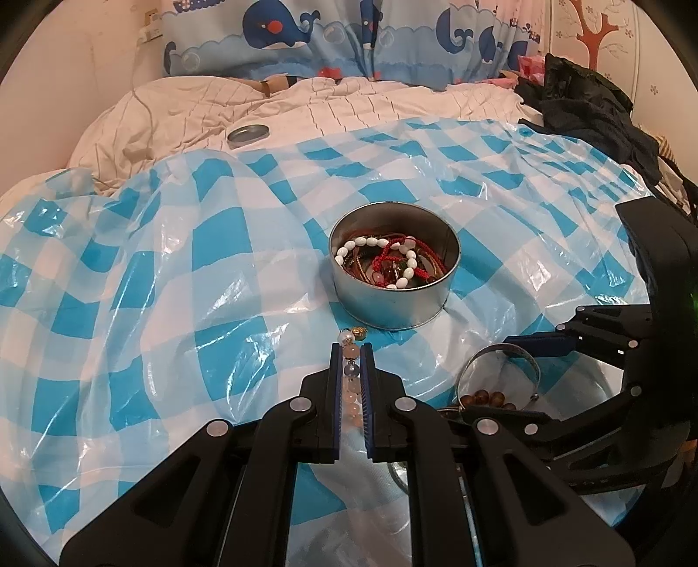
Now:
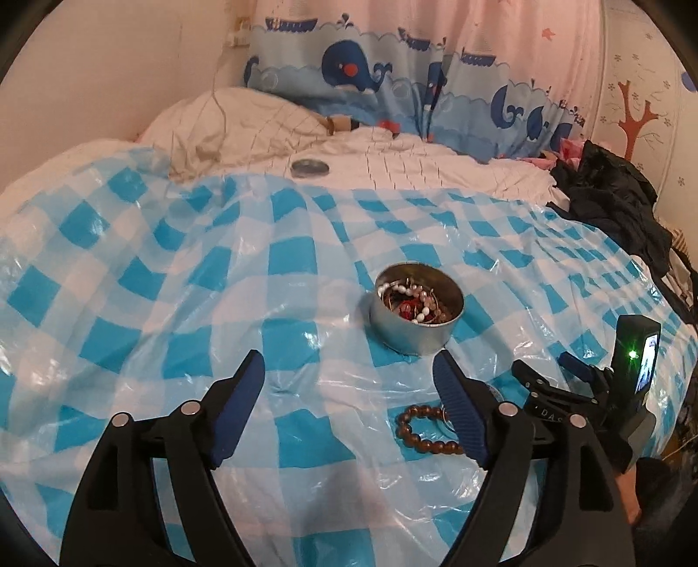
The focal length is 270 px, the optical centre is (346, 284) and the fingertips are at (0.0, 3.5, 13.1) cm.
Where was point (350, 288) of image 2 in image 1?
[302, 257]
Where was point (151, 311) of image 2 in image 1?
[87, 352]
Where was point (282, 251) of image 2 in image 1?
[206, 234]
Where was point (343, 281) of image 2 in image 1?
[291, 252]
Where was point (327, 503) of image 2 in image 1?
out of view
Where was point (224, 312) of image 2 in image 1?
[152, 332]
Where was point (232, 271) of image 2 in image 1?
[158, 277]
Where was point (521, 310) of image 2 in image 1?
[532, 237]
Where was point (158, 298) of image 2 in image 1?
[94, 333]
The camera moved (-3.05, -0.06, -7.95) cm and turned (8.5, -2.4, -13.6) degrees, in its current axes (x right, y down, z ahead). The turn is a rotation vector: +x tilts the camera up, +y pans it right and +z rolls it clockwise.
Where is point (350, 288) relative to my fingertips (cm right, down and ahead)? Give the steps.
Same point in image 1: (302, 257)
Lens distortion: small
With the camera's turn undone = (302, 257) rotated by (-8.5, 2.4, 13.6) degrees = (316, 289)
Shift in x = 316 − 350 = -34 px
Pixels from centre = 316 − 346 = -30 px
Depth = (focal length × move right − pixels from centre × move ahead) ÷ shift = (270 × (-3.05) − (-30) × (-7.95)) ÷ (-34) = (-823.5 − 238.5) ÷ (-34) = -1062 ÷ (-34) = 31.2 cm
Right of the camera = (x − centre x) × depth ÷ focal length = (350 − 346) × 31.2 ÷ 270 = 0.5 cm
Down from the camera = (y − centre y) × depth ÷ focal length = (288 − 284) × 31.2 ÷ 270 = 0.5 cm
From the fingertips = (right, down, depth) − fingertips = (0.5, 0.5, 31.2) − (0.0, 3.5, 13.1) = (0.5, -3.0, 18.1) cm
Would the fingertips close on that exact spot? no
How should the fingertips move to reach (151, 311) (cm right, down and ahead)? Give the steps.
Same point in image 1: (87, 352)
Lens distortion: too large to triangulate
Depth ≈ 24.0 cm
Right of the camera ≈ -21.6 cm
Down from the camera ≈ 2.9 cm
From the fingertips = (right, down, depth) − fingertips = (-21.6, 2.9, 24.0) − (0.0, 3.5, 13.1) = (-21.6, -0.6, 10.9) cm
Would the fingertips close on that exact spot? no
